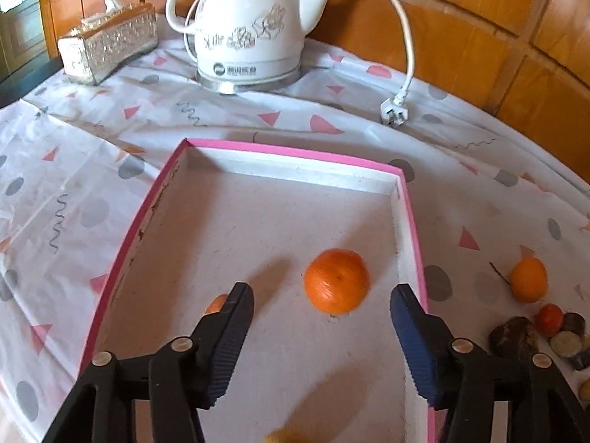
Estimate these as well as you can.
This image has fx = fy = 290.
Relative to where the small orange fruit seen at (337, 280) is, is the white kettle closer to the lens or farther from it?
farther
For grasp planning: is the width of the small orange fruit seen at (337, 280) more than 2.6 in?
no
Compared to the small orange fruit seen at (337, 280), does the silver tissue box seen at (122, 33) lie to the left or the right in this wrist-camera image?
left
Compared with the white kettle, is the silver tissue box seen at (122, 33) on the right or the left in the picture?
left
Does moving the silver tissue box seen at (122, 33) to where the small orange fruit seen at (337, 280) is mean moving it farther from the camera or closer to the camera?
closer
